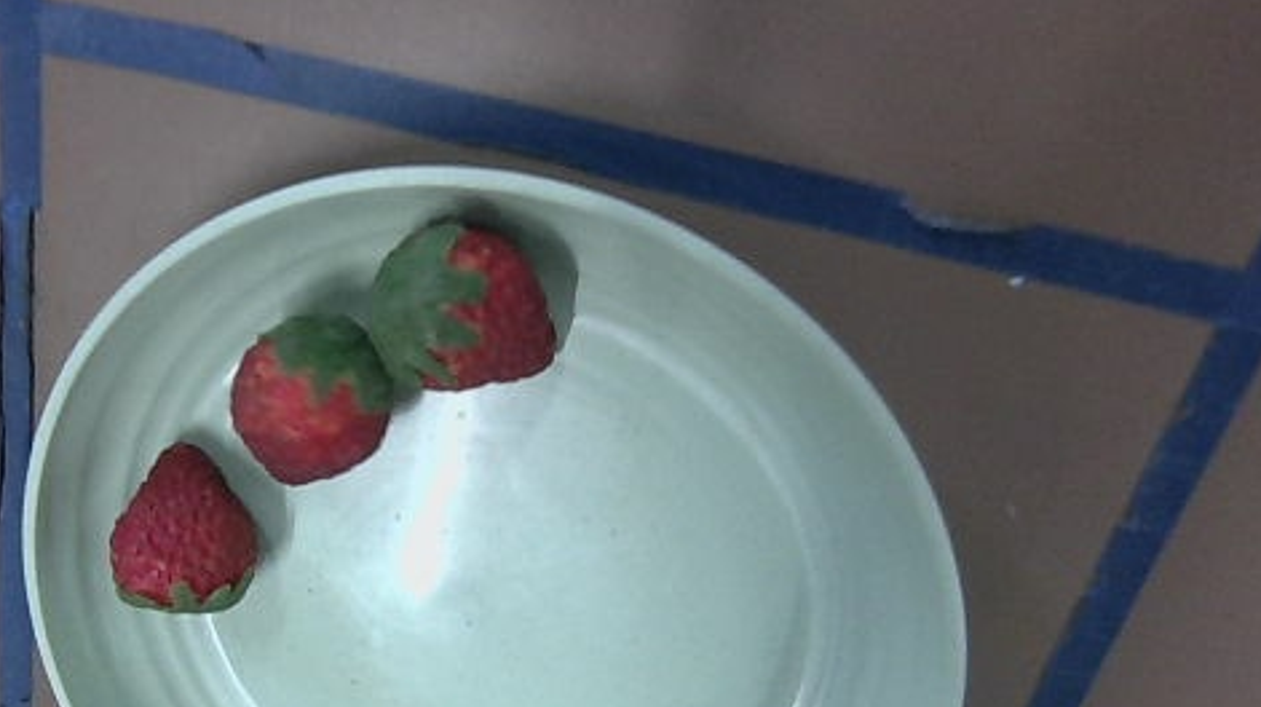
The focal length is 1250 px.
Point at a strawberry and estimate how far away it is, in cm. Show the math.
Pixel: (311, 386)
Edges: (273, 326), (344, 468)
Span in pixels = sqrt((344 - 273)^2 + (468 - 326)^2) = 159 px
Actual span ≈ 3.0 cm
Distance from the camera = focal length * actual span / span in pixels = 1250 * 3.0 / 159 = 23.6 cm
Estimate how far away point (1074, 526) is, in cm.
23.9
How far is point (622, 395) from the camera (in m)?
0.241
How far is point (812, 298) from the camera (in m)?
0.232
